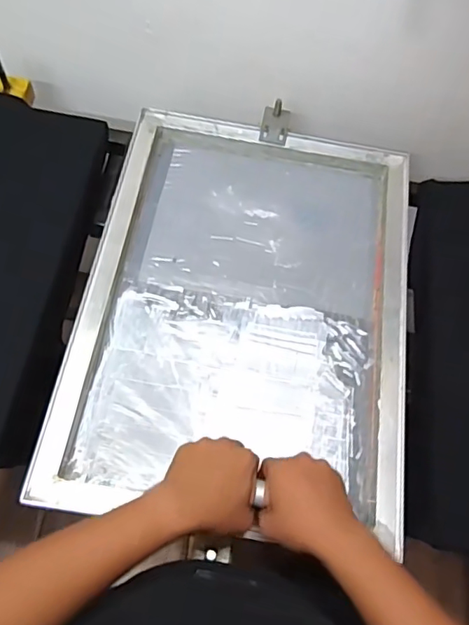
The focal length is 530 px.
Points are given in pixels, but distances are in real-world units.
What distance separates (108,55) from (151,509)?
3.021ft

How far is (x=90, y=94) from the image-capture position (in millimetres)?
1120

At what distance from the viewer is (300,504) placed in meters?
0.515

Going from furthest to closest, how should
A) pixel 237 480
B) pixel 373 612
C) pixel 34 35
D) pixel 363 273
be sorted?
pixel 34 35 → pixel 363 273 → pixel 237 480 → pixel 373 612

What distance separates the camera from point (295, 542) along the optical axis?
19.75 inches

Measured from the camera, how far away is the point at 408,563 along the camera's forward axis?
1407 millimetres

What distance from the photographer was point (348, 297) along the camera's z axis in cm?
81.5

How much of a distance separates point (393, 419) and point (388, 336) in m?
0.126

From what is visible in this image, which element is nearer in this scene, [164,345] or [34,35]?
[164,345]

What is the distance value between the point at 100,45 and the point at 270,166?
438 millimetres

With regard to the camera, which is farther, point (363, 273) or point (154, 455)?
point (363, 273)

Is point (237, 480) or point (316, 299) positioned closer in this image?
point (237, 480)

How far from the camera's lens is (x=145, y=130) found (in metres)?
0.902

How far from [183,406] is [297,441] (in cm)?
16.3

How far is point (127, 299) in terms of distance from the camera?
2.547 feet

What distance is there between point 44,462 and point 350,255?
544 mm

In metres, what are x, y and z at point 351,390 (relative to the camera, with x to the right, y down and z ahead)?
(0.167, 0.112, 0.738)

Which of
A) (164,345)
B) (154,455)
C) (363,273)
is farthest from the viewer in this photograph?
(363,273)

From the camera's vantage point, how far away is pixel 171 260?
2.681 feet

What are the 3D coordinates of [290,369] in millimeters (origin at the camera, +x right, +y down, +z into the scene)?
(81, 83, 749)

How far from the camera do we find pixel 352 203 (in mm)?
898

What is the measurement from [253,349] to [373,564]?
35.7 cm

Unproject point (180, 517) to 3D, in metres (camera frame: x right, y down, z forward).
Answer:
(-0.050, 0.190, 0.474)
